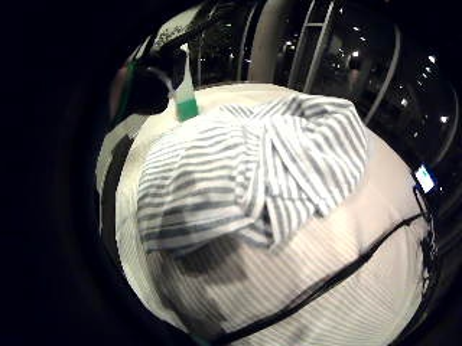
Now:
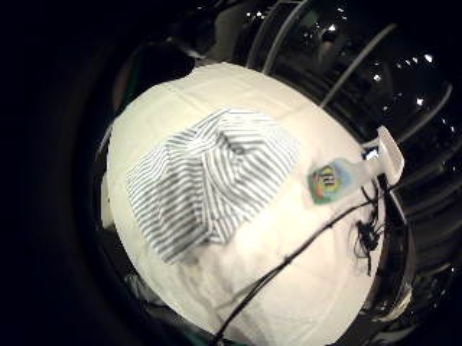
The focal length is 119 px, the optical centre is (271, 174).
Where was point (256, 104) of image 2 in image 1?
hidden
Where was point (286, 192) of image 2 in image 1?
[359, 189]
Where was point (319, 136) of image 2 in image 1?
[372, 146]
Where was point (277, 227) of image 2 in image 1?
[356, 231]
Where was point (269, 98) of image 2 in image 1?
hidden
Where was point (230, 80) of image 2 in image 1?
[279, 93]
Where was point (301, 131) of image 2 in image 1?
hidden
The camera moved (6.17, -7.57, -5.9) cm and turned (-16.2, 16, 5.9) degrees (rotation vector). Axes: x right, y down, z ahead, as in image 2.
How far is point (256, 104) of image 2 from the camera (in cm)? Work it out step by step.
Same point in image 1: hidden, so can't triangulate
Depth ≈ 35.1 cm
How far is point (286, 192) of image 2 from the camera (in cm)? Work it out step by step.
Same point in image 1: (359, 189)
Lens distortion: too large to triangulate
Depth ≈ 24.8 cm
